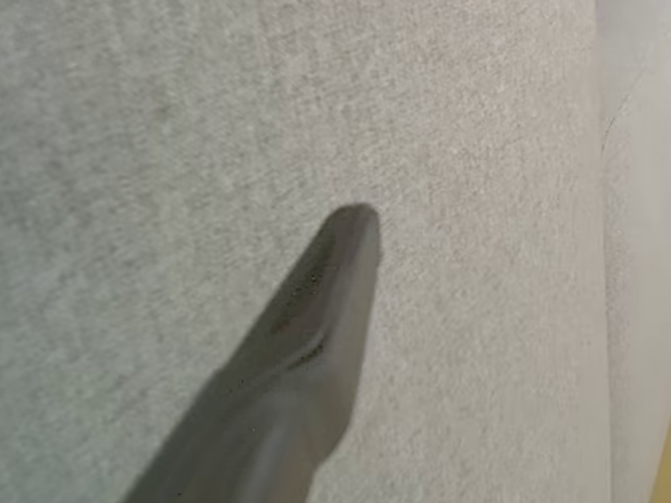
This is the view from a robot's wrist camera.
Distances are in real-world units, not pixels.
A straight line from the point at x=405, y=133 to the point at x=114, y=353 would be 3.4 inches long.
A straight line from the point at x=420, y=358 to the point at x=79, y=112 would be 4.5 inches long.
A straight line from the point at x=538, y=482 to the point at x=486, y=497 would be 2.3 inches long.
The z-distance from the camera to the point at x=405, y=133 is 7.3 inches.
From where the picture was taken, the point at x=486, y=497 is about 9.9 inches away.
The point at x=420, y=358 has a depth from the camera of 8.0 inches.
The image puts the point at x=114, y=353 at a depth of 5.0 inches.
